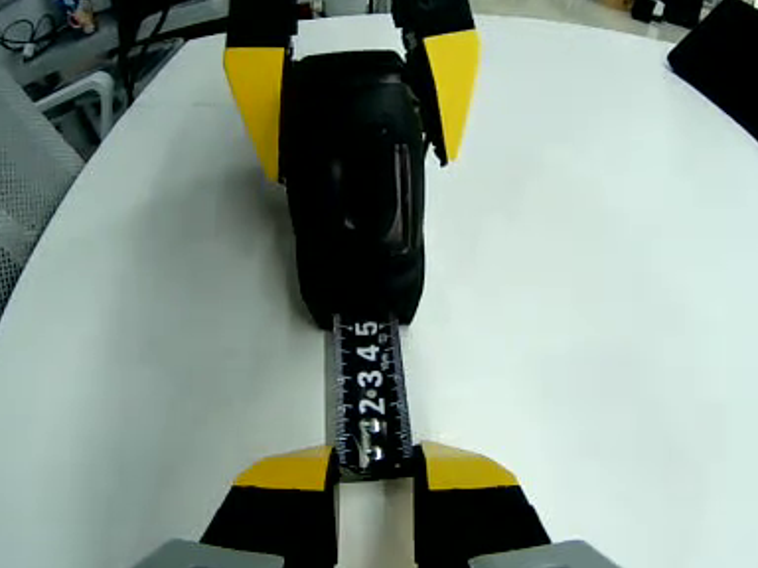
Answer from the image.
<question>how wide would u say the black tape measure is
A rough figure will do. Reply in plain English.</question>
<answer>The true width of the black tape measure is 2 cm.</answer>
